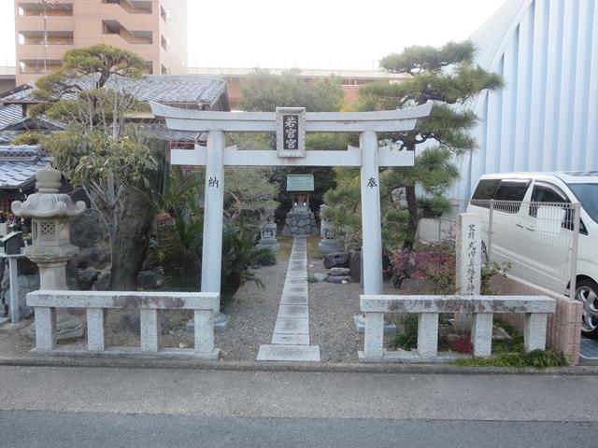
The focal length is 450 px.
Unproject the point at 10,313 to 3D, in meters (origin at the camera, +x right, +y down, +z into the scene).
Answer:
(-4.22, 1.31, 6.59)

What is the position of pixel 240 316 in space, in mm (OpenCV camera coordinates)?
(-915, 1457, 7055)

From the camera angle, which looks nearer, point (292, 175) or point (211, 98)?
point (211, 98)

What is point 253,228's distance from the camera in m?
12.1

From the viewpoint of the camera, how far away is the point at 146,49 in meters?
33.8

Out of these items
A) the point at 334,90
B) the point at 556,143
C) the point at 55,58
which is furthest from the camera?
the point at 55,58

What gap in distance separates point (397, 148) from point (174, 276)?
4.73 metres

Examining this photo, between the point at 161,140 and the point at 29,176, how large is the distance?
2.87 meters

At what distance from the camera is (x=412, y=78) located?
295 inches

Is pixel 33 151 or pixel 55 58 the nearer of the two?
pixel 33 151

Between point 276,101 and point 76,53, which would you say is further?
point 276,101

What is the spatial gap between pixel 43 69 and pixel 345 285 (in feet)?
110

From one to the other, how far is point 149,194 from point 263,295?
2.88m

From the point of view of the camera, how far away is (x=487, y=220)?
7688 millimetres

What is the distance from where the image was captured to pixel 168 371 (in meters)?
4.91

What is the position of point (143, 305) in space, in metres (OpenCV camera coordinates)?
(-1.78, 0.93, 5.14)

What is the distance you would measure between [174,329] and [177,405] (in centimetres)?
233

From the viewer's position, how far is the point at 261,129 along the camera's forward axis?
6.47 metres

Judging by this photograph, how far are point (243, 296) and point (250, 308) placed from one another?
0.85 meters

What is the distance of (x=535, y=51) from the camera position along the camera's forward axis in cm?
1188

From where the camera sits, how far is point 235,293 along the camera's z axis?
827 centimetres

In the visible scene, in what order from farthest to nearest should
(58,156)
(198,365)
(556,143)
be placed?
(556,143), (58,156), (198,365)

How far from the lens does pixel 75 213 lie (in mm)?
6281
